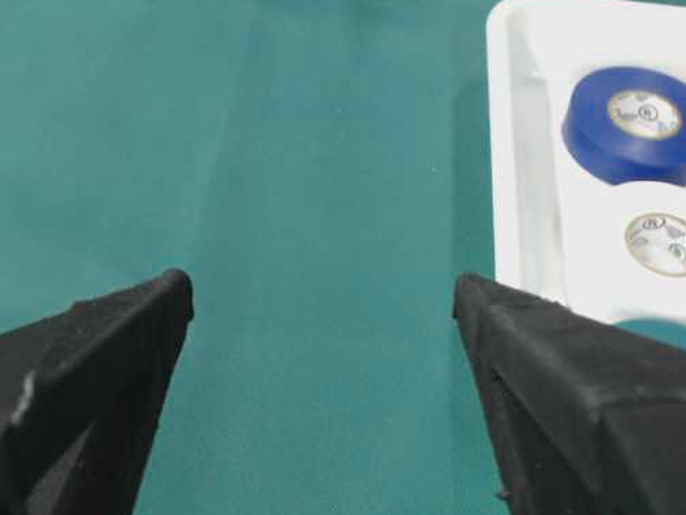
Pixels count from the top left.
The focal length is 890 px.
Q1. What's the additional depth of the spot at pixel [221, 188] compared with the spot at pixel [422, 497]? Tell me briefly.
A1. Approximately 0.091 m.

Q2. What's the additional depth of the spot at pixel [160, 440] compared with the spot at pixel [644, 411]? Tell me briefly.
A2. Approximately 0.253 m.

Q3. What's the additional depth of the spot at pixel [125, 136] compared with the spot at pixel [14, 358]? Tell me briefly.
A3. Approximately 0.339 m.

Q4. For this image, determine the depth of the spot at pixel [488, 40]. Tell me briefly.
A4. The depth is 0.449 m.

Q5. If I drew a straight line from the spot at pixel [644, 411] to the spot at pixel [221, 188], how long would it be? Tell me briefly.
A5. ~0.352 m

